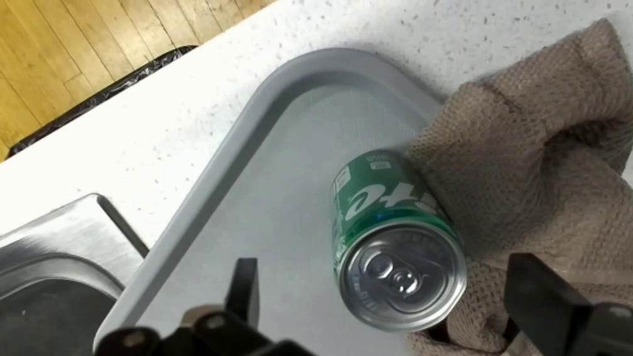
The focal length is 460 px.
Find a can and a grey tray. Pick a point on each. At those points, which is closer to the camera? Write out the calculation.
Can: pixel (399, 257), depth ≈ 19.0 cm
Grey tray: pixel (337, 106), depth ≈ 26.7 cm
Compare the depths: 19.0 < 26.7
Answer: can
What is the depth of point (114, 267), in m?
0.320
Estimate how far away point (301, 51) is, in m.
0.258
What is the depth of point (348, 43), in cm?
25.6
